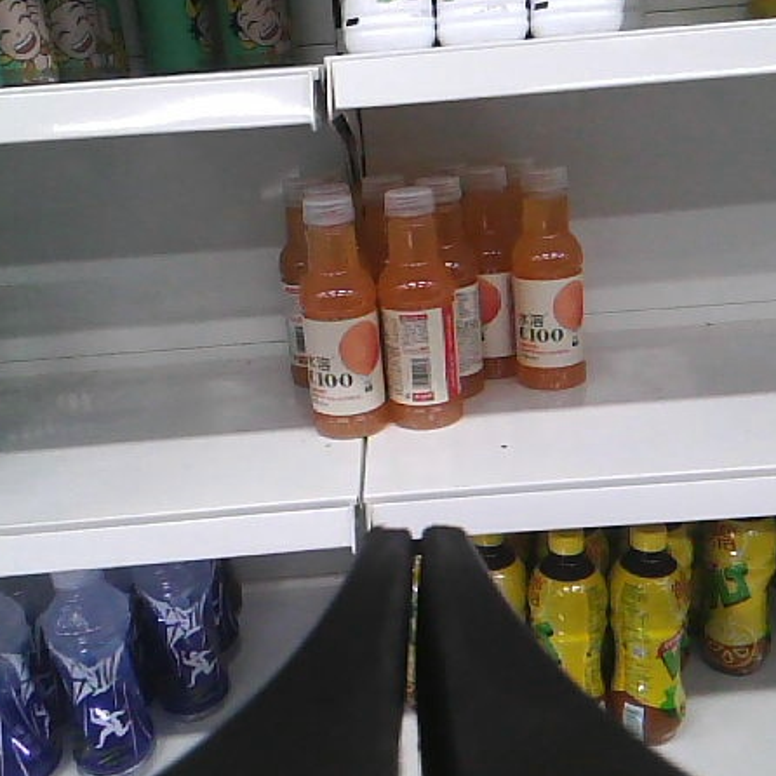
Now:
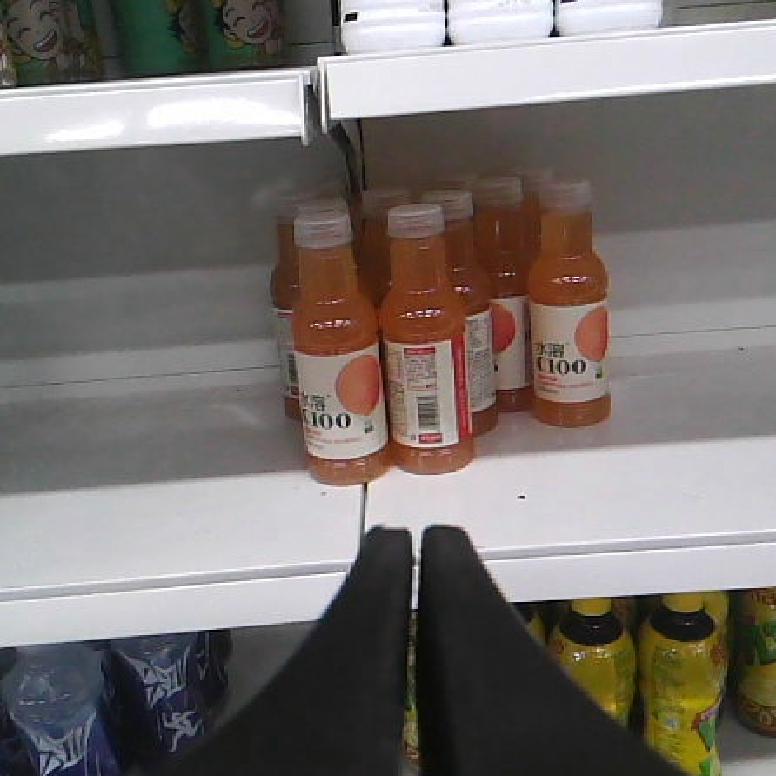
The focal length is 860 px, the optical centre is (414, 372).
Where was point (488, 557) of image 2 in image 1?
[473, 495]
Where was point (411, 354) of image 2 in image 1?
[406, 320]
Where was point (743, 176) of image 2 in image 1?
[710, 166]
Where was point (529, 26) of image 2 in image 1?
[508, 30]
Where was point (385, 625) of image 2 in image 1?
on the gripper
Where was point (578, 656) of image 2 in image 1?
[555, 591]
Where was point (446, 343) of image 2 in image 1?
[437, 311]
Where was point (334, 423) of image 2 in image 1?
[338, 382]
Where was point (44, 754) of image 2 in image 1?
[77, 681]
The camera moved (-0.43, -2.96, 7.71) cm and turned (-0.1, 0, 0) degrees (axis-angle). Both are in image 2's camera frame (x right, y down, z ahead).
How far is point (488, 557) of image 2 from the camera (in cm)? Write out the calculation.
Match in image 1: (473, 495)
Lens distortion: small
With the camera's turn undone = (473, 495) rotated by (0.1, 0, 0) degrees = (473, 493)
Parallax in y = 493 − 557 = -64 px
Pixels from centre = 493 − 372 = 121 px
Depth = (focal length × move down − pixels from centre × move ahead) ÷ parallax = (860 × (-2.96) − 121 × 7.71) ÷ (-64) = (-2545.6 − 932.91) ÷ (-64) = -3478.51 ÷ (-64) = 54.4 cm
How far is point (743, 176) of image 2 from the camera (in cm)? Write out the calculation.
Match in image 1: (710, 166)
Lens distortion: small
With the camera's turn undone = (710, 166) rotated by (0.1, 0, 0) degrees = (710, 164)
Parallax in x = 710 − 743 = -33 px
Pixels from centre = 710 − 414 = 296 px
Depth = (focal length × move right − pixels from centre × move ahead) ÷ parallax = (860 × (-0.43) − 296 × 7.71) ÷ (-33) = (-369.8 − 2282.16) ÷ (-33) = -2651.96 ÷ (-33) = 80.4 cm
